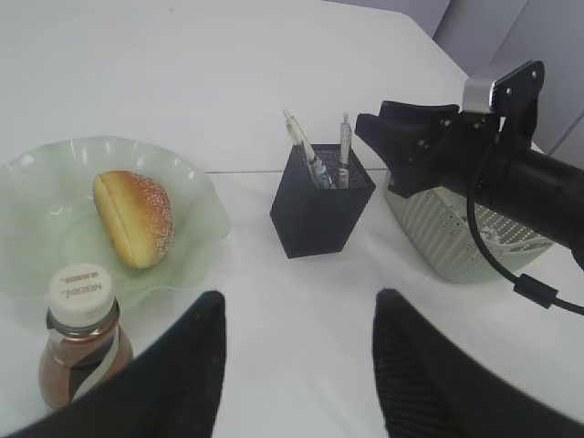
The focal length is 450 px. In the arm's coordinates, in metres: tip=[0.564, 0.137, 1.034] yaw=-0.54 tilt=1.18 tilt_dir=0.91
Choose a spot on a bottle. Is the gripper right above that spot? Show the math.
Bottle: at (88, 349)
Going straight down, the gripper lands: below the image
Offset right in the image: about -0.076 m
Offset up in the image: about 0.059 m
Image right, in the arm's axes = (cos(yaw), sin(yaw)) = (cos(-0.54), sin(-0.54)) = (0.858, -0.514)
Image up, in the arm's axes = (-sin(yaw), cos(yaw)) = (0.514, 0.858)
Move = offset right * image right + offset up * image up = -0.076 * (0.858, -0.514) + 0.059 * (0.514, 0.858) = (-0.035, 0.090) m
Target = tip + move = (0.564, 0.137) + (-0.035, 0.090) = (0.529, 0.227) m
Distance to move = sqrt((-0.035)^2 + 0.090^2) = 0.097 m
Lined up (within 0.02 m)? 0.097 >= 0.02, so no
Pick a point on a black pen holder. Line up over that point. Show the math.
Black pen holder: at (315, 219)
Going straight down, the gripper lands: below the image
Offset right in the image: about 0.083 m
Offset up in the image: about 0.256 m
Image right, in the arm's axes = (cos(yaw), sin(yaw)) = (cos(-0.54), sin(-0.54)) = (0.858, -0.514)
Image up, in the arm's axes = (-sin(yaw), cos(yaw)) = (0.514, 0.858)
Move = offset right * image right + offset up * image up = 0.083 * (0.858, -0.514) + 0.256 * (0.514, 0.858) = (0.203, 0.177) m
Target = tip + move = (0.564, 0.137) + (0.203, 0.177) = (0.767, 0.314) m
Distance to move = sqrt(0.203^2 + 0.177^2) = 0.269 m
Lined up before moving (within 0.02 m)? 0.269 >= 0.02, so no
